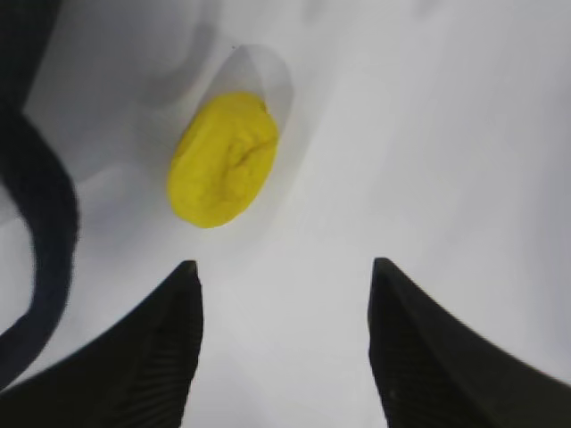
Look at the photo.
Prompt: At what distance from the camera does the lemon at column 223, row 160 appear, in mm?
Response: Maybe 216 mm.

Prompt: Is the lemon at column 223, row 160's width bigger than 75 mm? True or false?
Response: false

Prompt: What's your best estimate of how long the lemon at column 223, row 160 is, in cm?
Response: Around 7.7 cm long.

